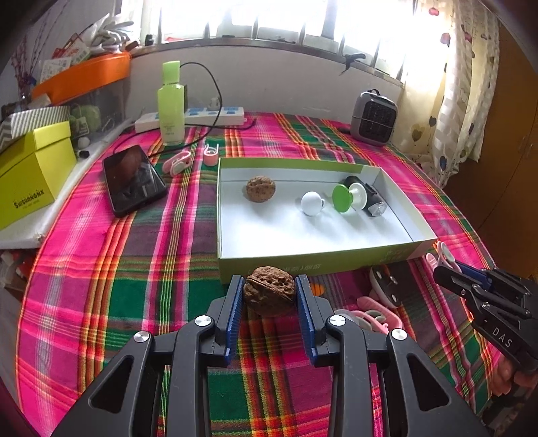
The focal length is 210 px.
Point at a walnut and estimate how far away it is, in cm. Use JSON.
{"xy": [269, 288], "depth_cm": 10.5}
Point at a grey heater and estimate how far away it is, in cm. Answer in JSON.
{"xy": [374, 113], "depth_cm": 39.6}
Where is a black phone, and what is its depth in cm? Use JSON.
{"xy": [133, 181], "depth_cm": 22.6}
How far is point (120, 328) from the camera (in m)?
0.120
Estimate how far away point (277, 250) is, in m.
0.194
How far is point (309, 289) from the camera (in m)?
0.102
